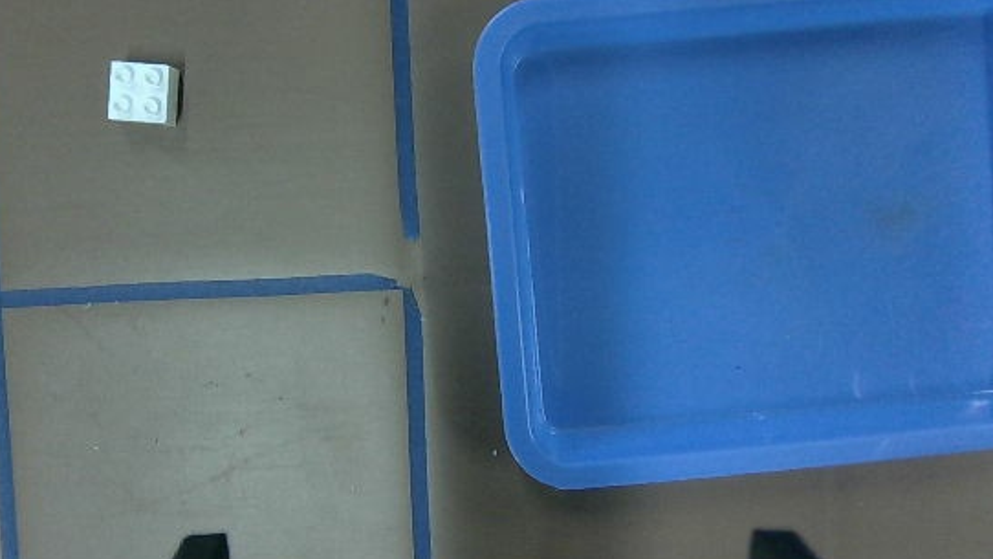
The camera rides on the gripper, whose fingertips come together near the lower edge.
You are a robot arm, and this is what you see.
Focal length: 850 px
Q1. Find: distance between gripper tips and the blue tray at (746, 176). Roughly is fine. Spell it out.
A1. fifteen inches

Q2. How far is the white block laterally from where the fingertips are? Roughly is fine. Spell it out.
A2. seven inches to the left

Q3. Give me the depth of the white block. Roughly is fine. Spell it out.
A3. eighteen inches

